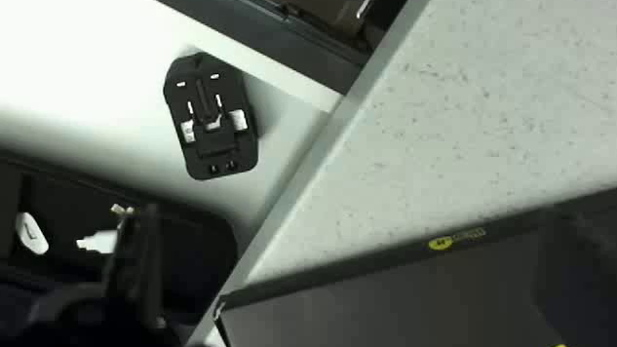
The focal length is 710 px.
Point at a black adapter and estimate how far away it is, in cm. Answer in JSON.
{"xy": [212, 118], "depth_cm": 47.0}
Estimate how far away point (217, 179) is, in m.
0.518
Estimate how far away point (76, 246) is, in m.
0.527
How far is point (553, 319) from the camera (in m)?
0.152
